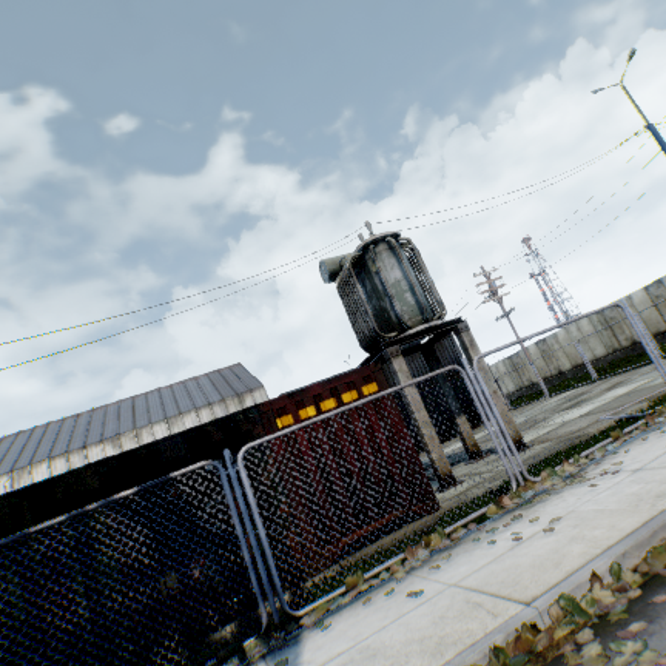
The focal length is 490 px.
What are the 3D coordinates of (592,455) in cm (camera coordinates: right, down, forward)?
(409, 189, 766)

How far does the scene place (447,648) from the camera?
3972mm

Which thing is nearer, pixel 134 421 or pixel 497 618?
pixel 497 618

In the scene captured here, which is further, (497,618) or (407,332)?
(407,332)

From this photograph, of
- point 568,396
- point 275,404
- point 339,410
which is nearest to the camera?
point 339,410

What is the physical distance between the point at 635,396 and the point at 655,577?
33.7 ft

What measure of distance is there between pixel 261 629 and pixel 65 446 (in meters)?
51.3

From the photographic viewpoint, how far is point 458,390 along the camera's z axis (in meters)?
29.1

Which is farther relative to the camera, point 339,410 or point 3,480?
point 3,480

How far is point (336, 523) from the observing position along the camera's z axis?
9.04 m

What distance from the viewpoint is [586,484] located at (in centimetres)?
663

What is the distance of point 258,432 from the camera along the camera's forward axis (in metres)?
9.19

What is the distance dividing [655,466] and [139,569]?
7.51m

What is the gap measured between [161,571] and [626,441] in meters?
7.71

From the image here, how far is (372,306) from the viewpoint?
1402 centimetres

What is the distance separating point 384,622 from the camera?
5135 mm

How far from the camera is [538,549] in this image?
5.11 meters

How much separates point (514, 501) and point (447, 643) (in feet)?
11.4

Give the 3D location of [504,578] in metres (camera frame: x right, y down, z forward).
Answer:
(1.63, 2.28, 4.78)

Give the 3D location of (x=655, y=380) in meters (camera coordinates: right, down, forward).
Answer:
(9.72, 1.38, 14.31)

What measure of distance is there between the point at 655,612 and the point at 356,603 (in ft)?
11.5

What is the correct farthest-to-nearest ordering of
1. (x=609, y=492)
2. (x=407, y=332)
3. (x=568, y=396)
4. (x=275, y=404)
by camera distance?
(x=568, y=396) > (x=407, y=332) > (x=275, y=404) > (x=609, y=492)

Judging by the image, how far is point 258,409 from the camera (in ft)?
30.7
